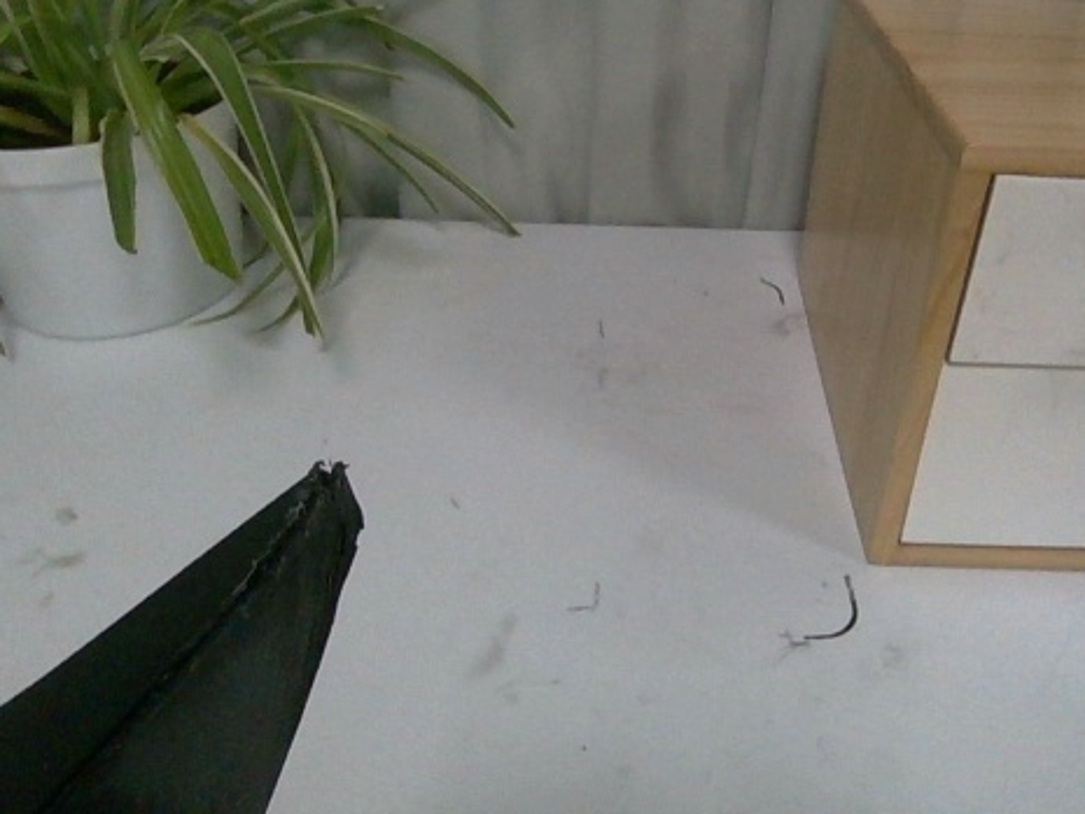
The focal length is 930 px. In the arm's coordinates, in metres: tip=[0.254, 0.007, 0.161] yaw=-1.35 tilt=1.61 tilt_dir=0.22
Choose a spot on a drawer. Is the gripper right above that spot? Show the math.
Drawer: pixel (1062, 257)
Where the gripper would land: below the image
Error right in the image ≈ 0.152 m
Error up in the image ≈ 0.223 m
Image right, in the arm's axes = (cos(yaw), sin(yaw)) = (cos(-1.35), sin(-1.35)) = (0.219, -0.976)
Image up, in the arm's axes = (-sin(yaw), cos(yaw)) = (0.976, 0.219)
Move = error right × image right + error up × image up = 0.152 × (0.219, -0.976) + 0.223 × (0.976, 0.219) = (0.251, -0.100) m
Target = tip + move = (0.254, 0.007) + (0.251, -0.100) = (0.505, -0.093) m
Distance to move = √(0.251² + (-0.100)²) = 0.270 m
Lined up (within 0.02 m)? 0.270 ≥ 0.02, so no
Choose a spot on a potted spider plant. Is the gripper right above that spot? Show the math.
Potted spider plant: pixel (106, 129)
Where the gripper would land: below the image
Error right in the image ≈ -0.257 m
Error up in the image ≈ 0.347 m
Image right, in the arm's axes = (cos(yaw), sin(yaw)) = (cos(-1.35), sin(-1.35)) = (0.219, -0.976)
Image up, in the arm's axes = (-sin(yaw), cos(yaw)) = (0.976, 0.219)
Move = error right × image right + error up × image up = -0.257 × (0.219, -0.976) + 0.347 × (0.976, 0.219) = (0.282, 0.327) m
Target = tip + move = (0.254, 0.007) + (0.282, 0.327) = (0.536, 0.334) m
Distance to move = √(0.282² + 0.327²) = 0.432 m
Lined up (within 0.02 m)? 0.432 ≥ 0.02, so no
